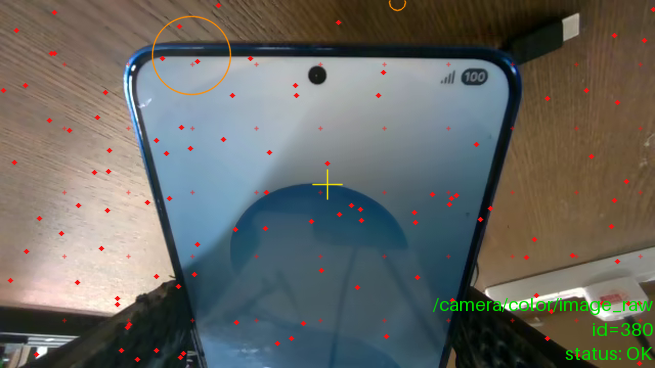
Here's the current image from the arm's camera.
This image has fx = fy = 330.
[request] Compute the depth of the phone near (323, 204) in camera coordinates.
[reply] 77 mm
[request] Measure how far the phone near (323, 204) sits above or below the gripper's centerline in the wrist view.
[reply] up by 34 mm
